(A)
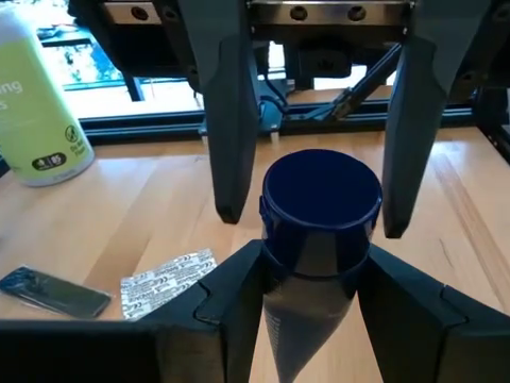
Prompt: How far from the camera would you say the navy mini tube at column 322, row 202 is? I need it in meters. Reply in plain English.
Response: The scene depth at the navy mini tube at column 322, row 202 is 0.079 m.

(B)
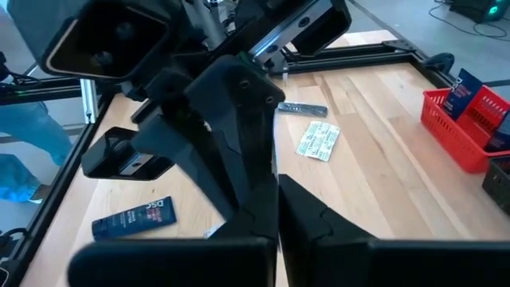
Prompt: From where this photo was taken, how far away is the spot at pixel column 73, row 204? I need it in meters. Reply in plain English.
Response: Relative to the camera, the spot at pixel column 73, row 204 sits at a depth of 0.393 m.

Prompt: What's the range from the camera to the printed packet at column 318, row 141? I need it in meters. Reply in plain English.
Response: The camera sees the printed packet at column 318, row 141 at a depth of 0.451 m.

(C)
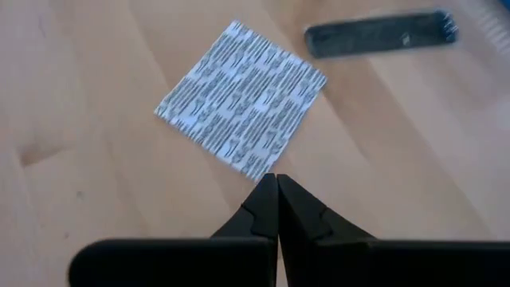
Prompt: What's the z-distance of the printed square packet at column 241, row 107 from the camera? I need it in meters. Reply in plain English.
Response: The scene depth at the printed square packet at column 241, row 107 is 0.172 m.

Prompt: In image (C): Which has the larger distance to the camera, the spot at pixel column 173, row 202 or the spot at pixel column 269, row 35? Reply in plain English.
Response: Measured from the camera, the farther of the spot at pixel column 173, row 202 and the spot at pixel column 269, row 35 is the spot at pixel column 269, row 35.

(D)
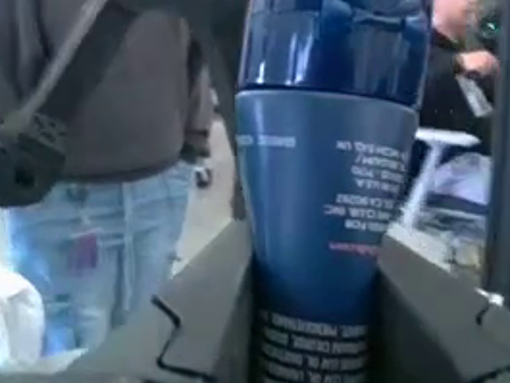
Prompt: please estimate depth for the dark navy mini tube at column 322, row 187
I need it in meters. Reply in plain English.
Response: Looking through the camera, the dark navy mini tube at column 322, row 187 is about 0.085 m away.

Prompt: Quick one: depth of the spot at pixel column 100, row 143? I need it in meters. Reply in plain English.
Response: The scene depth at the spot at pixel column 100, row 143 is 1.214 m.

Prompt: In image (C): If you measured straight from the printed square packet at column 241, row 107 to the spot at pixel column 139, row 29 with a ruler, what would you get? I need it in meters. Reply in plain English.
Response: As the crow flies, the printed square packet at column 241, row 107 to the spot at pixel column 139, row 29 is 0.093 m.

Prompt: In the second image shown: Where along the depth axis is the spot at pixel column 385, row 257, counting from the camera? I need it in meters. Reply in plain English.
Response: Measured from the camera, the spot at pixel column 385, row 257 is 0.035 m away.

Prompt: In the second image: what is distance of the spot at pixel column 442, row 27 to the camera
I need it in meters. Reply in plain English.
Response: Measured from the camera, the spot at pixel column 442, row 27 is 2.644 m away.

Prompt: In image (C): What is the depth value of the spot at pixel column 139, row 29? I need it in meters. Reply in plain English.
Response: The spot at pixel column 139, row 29 is at a depth of 0.181 m.

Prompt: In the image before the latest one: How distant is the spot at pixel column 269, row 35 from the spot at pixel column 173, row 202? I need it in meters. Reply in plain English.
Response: The spot at pixel column 173, row 202 and the spot at pixel column 269, row 35 sit about 0.134 m from each other.

